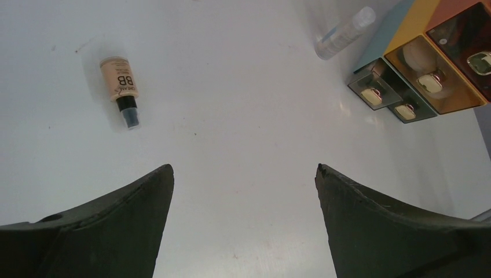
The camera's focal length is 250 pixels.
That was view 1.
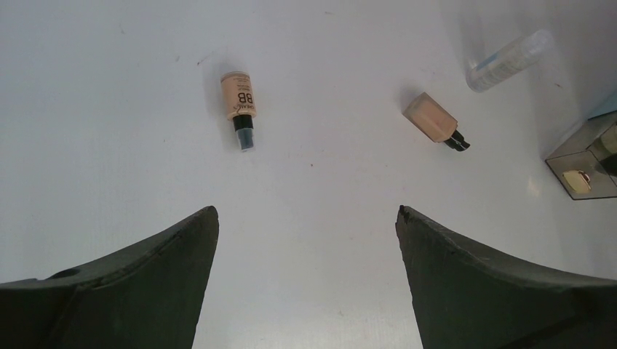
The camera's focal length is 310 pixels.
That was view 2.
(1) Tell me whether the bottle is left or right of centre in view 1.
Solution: right
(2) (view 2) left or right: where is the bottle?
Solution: right
